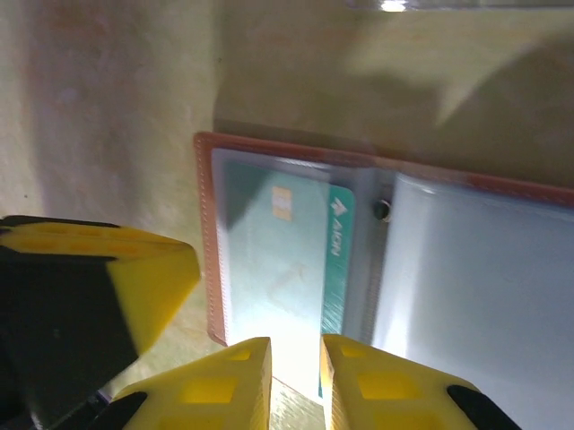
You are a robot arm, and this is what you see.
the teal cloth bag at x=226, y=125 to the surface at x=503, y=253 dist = not in the image
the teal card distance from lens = 13.0 centimetres
